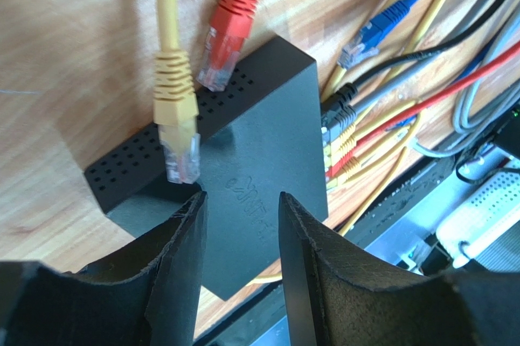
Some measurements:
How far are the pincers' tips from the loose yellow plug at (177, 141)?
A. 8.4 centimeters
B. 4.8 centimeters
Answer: B
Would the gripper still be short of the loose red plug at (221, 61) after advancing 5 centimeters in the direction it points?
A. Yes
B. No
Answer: B
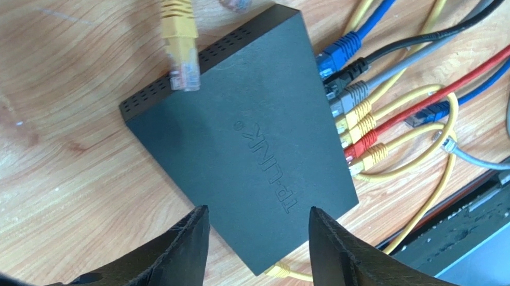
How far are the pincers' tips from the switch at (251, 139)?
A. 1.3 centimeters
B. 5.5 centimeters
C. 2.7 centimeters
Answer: B
